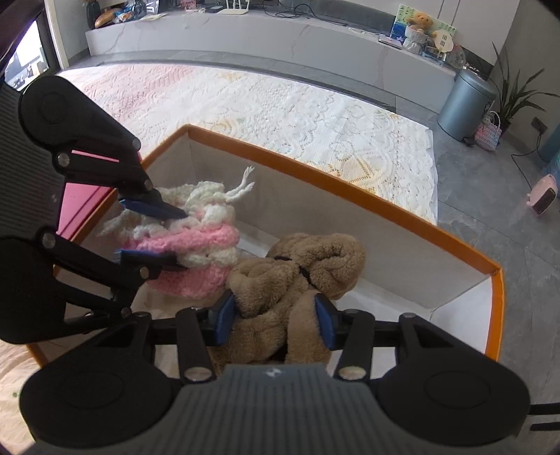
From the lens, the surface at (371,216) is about 185 millimetres away.
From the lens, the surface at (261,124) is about 380 millimetres away.
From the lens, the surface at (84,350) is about 55 millimetres away.
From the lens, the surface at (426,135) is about 428 millimetres away.
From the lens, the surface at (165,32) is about 1350 millimetres away.
